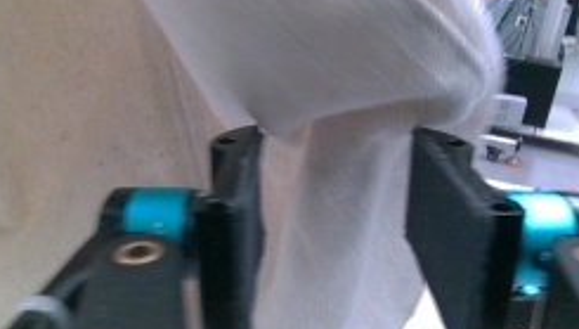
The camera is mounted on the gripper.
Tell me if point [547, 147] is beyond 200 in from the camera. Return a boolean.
False

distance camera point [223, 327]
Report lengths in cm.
8.8 cm

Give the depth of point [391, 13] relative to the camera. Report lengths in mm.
124 mm

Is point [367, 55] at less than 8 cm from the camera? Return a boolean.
False

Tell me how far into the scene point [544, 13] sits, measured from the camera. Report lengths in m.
2.875 m

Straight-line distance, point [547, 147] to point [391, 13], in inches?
116.6 in

